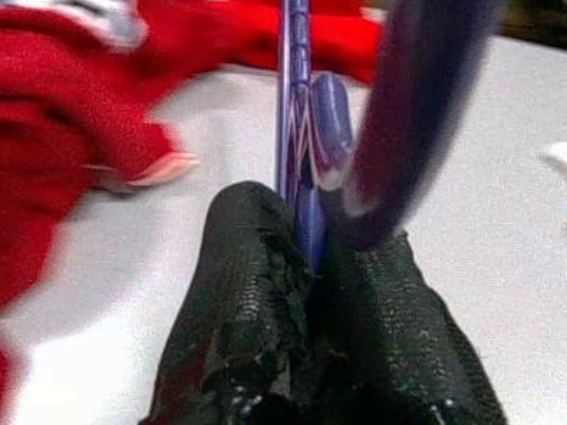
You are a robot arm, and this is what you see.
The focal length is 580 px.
Can you see whether the spot at pixel (243,230) or the spot at pixel (550,223) is farther from the camera? Answer in a sentence.
Answer:
The spot at pixel (550,223) is the more distant one.
distance from camera to the spot at pixel (122,173)? Answer in a sentence.
Answer:
The spot at pixel (122,173) sits about 308 mm away.
Based on this photo, what's the distance between the spot at pixel (125,190) and the spot at pixel (365,381)? Answer in a sentence.
Answer:
It comes to 285 mm.
